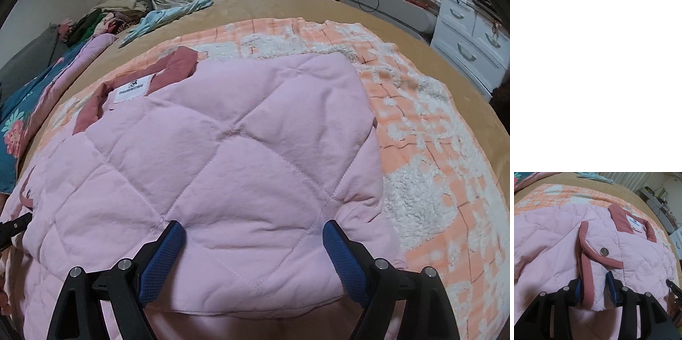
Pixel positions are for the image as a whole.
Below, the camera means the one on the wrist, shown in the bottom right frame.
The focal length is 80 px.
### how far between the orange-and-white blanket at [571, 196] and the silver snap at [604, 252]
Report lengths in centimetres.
approx. 28.9 cm

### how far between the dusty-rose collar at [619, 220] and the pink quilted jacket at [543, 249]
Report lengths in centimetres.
approx. 20.9 cm

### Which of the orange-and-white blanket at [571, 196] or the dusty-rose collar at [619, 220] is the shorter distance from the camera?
the dusty-rose collar

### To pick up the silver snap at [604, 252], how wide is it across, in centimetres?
approx. 1.4 cm

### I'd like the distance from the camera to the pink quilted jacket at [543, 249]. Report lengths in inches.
approx. 4.1 in

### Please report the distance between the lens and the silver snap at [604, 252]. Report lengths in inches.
approx. 4.5 in

